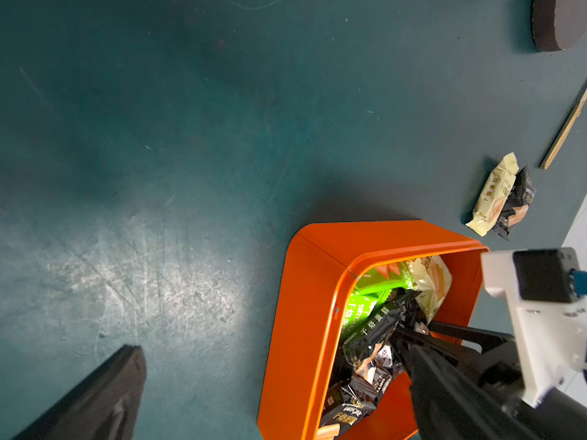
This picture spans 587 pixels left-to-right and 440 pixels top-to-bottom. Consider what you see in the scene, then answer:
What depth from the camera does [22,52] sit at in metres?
0.096

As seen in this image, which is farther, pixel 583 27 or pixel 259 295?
pixel 583 27

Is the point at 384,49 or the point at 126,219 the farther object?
the point at 384,49

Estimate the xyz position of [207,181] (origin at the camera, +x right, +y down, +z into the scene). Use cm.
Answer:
(-4.7, -2.0, 15.1)

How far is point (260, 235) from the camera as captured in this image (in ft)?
0.599

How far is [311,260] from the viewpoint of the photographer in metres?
0.179

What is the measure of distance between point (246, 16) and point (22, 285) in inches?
6.13

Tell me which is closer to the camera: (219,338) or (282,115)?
(282,115)

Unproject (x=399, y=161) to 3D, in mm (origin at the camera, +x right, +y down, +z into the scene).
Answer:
(88, -47, 240)

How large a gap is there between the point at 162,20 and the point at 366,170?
161mm

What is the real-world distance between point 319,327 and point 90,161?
0.143 meters

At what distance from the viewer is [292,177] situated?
0.182 meters

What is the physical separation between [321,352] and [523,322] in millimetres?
133

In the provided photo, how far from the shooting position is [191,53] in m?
0.126

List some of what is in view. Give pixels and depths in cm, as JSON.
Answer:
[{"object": "black cookie packet", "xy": [378, 323], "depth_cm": 22.6}]

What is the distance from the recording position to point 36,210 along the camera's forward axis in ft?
0.371

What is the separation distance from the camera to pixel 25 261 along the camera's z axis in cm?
11.6

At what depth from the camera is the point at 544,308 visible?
190 millimetres
